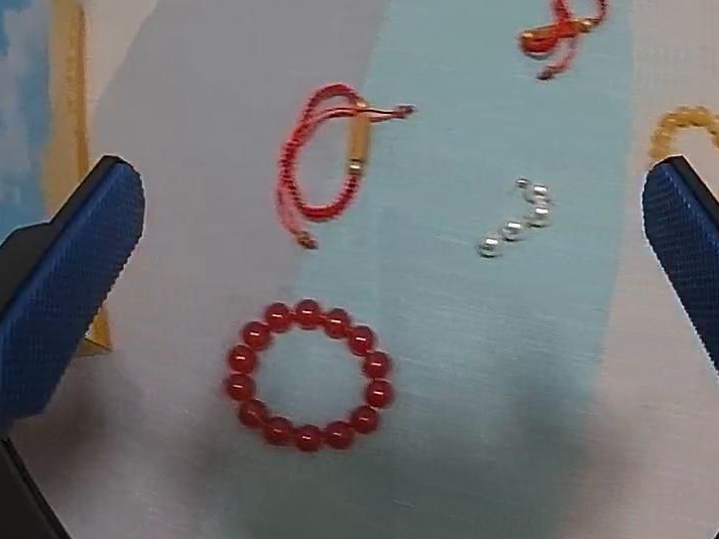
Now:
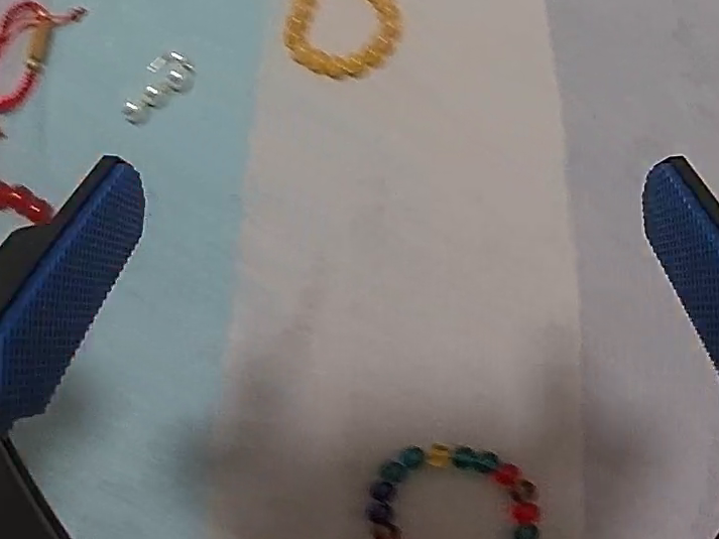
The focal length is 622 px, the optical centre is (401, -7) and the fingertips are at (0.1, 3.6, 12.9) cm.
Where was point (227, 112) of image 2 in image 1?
[591, 255]
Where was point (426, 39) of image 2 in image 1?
out of view
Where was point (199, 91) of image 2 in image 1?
[559, 228]
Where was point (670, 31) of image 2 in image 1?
out of view
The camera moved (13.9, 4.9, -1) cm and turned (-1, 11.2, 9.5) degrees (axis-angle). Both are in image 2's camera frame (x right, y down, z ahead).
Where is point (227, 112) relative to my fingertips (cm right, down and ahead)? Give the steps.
In image 1: (591, 255)
Lens distortion: too large to triangulate
Depth by eye: about 29.1 cm
Right of the camera: about -8.5 cm
Down from the camera: about 5.8 cm
Offset = (right, down, depth) - fingertips = (-8.5, 5.8, 29.1) - (0.1, 3.6, 12.9) = (-8.6, 2.2, 16.2) cm
Would the fingertips close on that exact spot? no
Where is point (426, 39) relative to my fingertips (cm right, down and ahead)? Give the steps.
In image 1: out of view, so can't triangulate
Depth by eye: about 31.8 cm
Right of the camera = (x - centre x) * depth / focal length = (426 - 401) * 31.8 / 622 = 1.3 cm
Down from the camera = (y - centre y) * depth / focal length = (39 - (-7)) * 31.8 / 622 = 2.4 cm
Offset = (right, down, depth) - fingertips = (1.3, 2.4, 31.8) - (0.1, 3.6, 12.9) = (1.2, -1.2, 18.9) cm
Would the fingertips close on that exact spot? no
